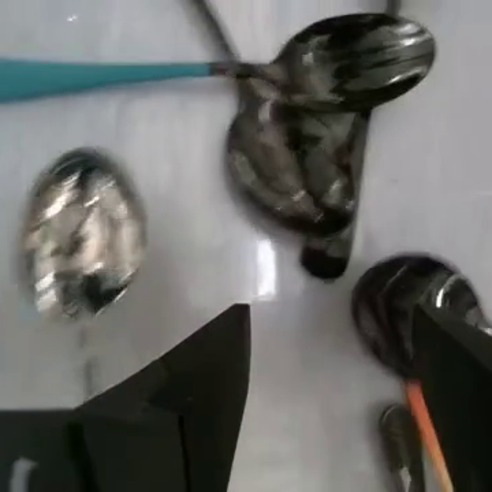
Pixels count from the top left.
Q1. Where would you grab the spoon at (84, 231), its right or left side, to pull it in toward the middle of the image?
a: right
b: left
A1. a

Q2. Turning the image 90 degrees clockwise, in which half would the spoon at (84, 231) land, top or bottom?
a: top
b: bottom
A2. a

